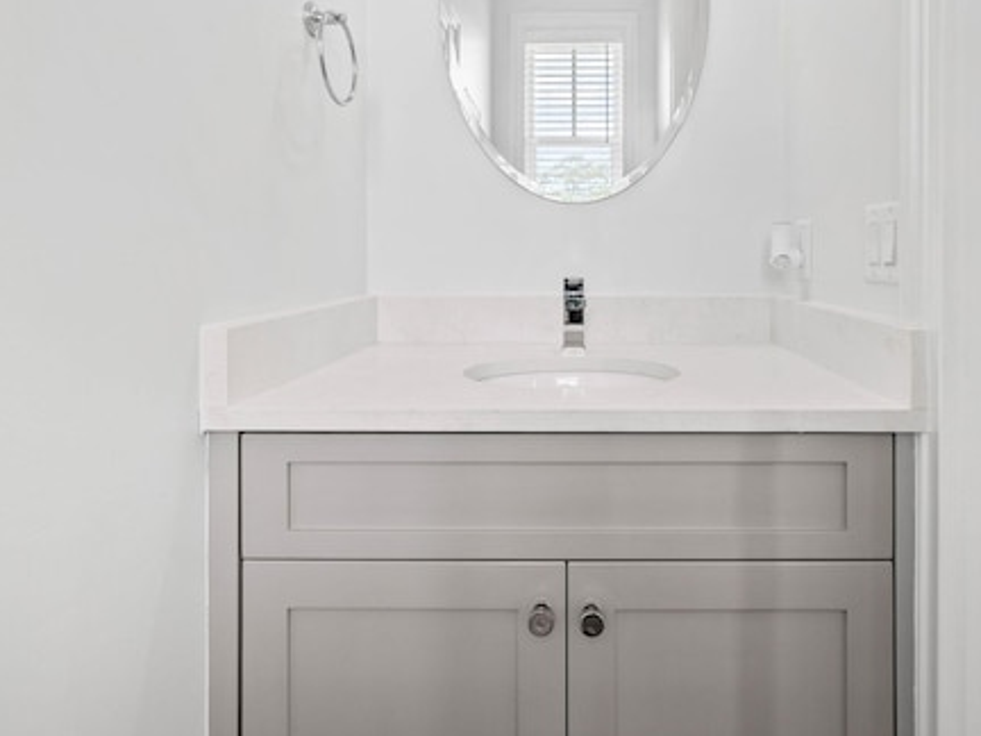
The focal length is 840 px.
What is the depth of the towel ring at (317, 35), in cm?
142.6
